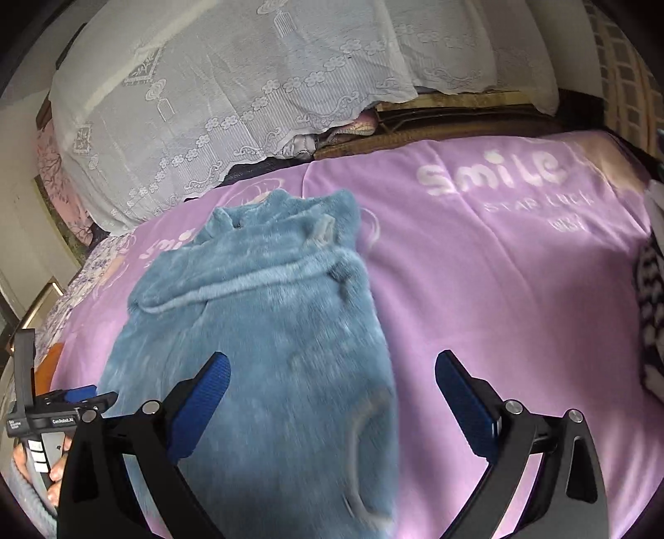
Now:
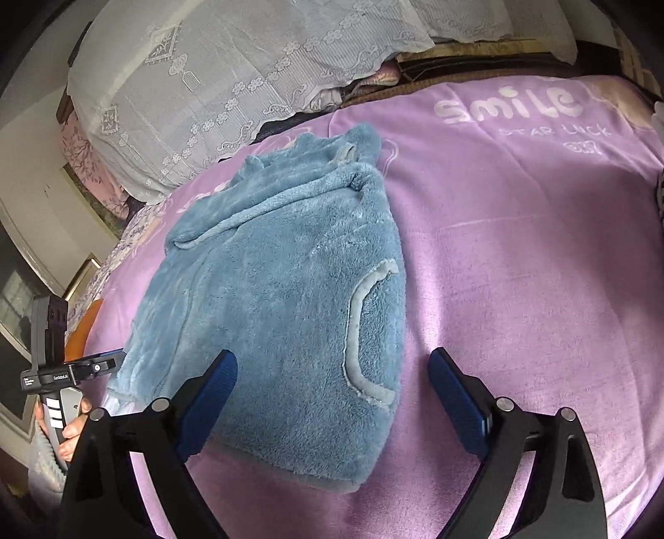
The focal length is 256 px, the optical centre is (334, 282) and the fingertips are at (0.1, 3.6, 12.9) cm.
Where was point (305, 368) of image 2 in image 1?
[305, 495]
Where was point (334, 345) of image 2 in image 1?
[333, 478]
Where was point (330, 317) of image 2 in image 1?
[325, 448]
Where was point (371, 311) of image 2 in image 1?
[368, 448]
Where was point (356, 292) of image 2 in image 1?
[351, 426]
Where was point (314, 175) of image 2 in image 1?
[291, 257]
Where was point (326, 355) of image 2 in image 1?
[326, 486]
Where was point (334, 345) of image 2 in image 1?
[333, 477]
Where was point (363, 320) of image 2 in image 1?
[361, 457]
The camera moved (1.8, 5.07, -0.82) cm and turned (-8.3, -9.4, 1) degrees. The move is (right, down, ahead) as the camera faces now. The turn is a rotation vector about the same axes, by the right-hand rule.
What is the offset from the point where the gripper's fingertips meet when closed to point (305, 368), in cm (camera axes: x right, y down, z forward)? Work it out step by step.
Same point in image 1: (305, 495)
Lens distortion: too large to triangulate
Depth ≈ 11.5 cm
Right of the camera ≈ -1.4 cm
Down from the camera ≈ 4.1 cm
From the fingertips = (right, down, depth) - fingertips = (-1.4, 4.1, 11.5) - (0.1, 3.6, 12.9) = (-1.5, 0.5, -1.4) cm
Is that point where the fingertips would close? yes
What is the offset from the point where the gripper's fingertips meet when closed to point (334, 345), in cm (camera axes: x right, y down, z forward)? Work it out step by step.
Same point in image 1: (333, 478)
Lens distortion: too large to triangulate
Depth ≈ 11.7 cm
Right of the camera = (x - centre x) * depth / focal length = (334 - 334) * 11.7 / 256 = 0.0 cm
Down from the camera = (y - centre y) * depth / focal length = (345 - 282) * 11.7 / 256 = 2.9 cm
From the fingertips = (right, down, depth) - fingertips = (0.0, 2.9, 11.7) - (0.1, 3.6, 12.9) = (-0.1, -0.7, -1.2) cm
Is that point where the fingertips would close? yes
